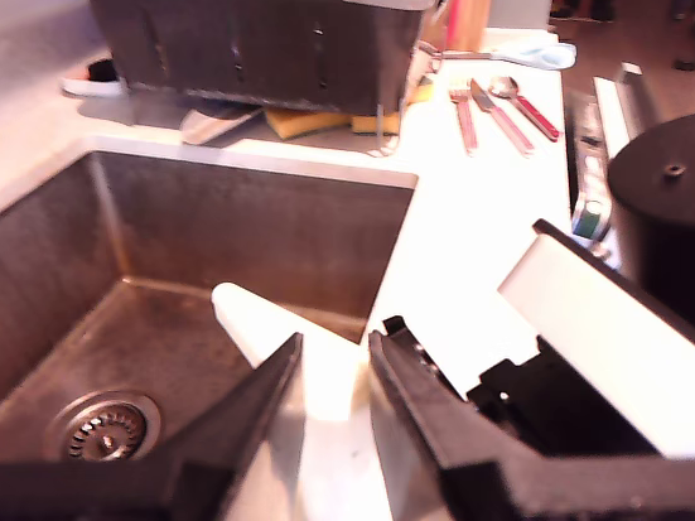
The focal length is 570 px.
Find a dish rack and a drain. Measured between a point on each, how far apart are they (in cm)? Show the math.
Dish rack: at (255, 47), depth ≈ 56.0 cm
Drain: at (112, 425), depth ≈ 58.4 cm
Gap in the image plane ≈ 40.7 cm
Depth gap = 58.4 - 56.0 = 2.4 cm
Distance = sqrt(gap in the image plane^2 + depth gap^2) = sqrt(40.7^2 + 2.4^2) = 40.8 cm
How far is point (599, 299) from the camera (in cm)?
14.3
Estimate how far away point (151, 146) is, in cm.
65.2
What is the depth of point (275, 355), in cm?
11.8
